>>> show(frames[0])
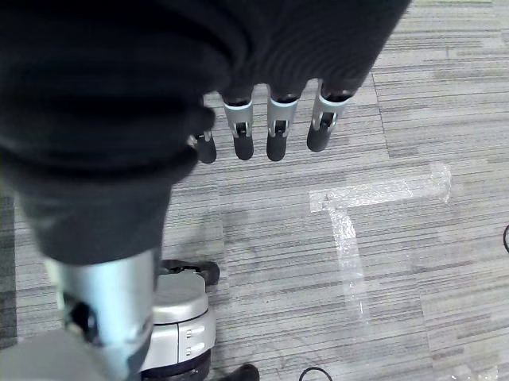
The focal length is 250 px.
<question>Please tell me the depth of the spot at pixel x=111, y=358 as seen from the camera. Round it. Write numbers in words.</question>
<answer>four inches</answer>
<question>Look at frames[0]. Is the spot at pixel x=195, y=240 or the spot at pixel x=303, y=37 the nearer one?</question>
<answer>the spot at pixel x=303, y=37</answer>
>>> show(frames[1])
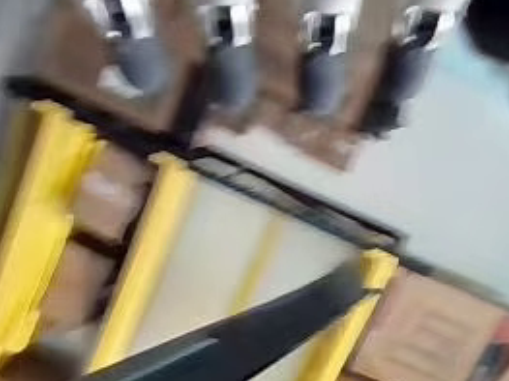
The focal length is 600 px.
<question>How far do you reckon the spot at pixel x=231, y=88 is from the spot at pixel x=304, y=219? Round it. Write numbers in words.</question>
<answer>seventy-four inches</answer>
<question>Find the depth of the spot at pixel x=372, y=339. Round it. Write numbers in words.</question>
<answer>eighty-three inches</answer>
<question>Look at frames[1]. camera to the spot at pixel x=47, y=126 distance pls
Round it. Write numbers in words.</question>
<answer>seventy-three inches</answer>
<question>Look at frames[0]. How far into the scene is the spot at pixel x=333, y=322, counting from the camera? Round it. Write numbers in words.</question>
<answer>twenty-three inches</answer>
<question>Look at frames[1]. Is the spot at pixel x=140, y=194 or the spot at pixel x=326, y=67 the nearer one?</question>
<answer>the spot at pixel x=326, y=67</answer>
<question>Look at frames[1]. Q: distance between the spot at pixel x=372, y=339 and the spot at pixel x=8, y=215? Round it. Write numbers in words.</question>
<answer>fifty-two inches</answer>
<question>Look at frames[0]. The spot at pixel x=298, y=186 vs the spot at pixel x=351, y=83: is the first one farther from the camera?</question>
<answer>yes</answer>
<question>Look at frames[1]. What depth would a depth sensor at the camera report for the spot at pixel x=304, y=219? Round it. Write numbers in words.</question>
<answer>eighty inches</answer>
